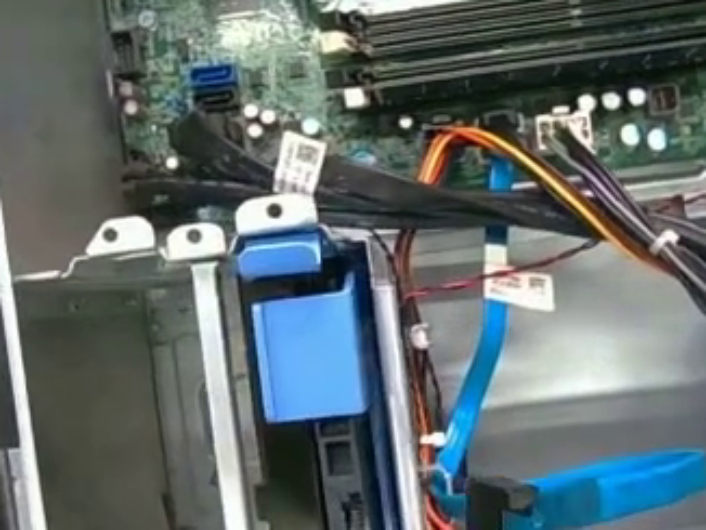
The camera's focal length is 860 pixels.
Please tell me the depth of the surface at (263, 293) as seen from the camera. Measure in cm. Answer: 18.8 cm
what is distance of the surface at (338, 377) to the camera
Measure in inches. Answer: 7.2 in
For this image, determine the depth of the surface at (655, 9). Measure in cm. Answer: 31.1 cm
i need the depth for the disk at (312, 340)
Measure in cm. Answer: 18.4 cm
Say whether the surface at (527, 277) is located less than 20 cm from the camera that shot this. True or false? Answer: False
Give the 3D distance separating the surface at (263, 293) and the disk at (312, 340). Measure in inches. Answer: 0.6 in
